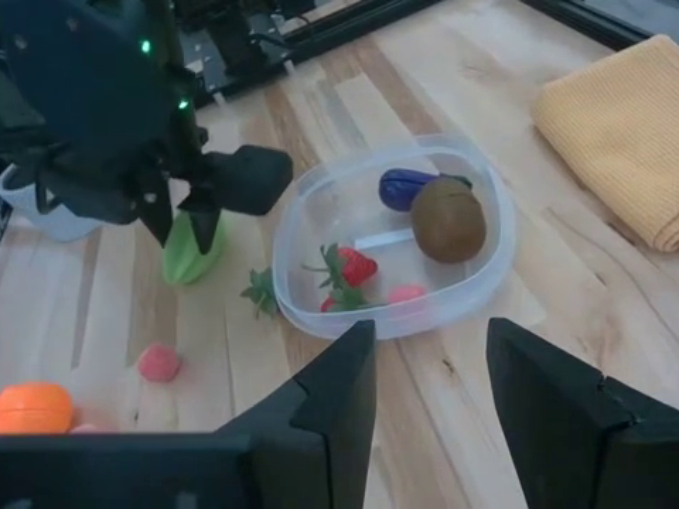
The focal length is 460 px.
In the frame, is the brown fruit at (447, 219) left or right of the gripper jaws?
right
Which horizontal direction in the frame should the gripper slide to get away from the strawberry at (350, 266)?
right
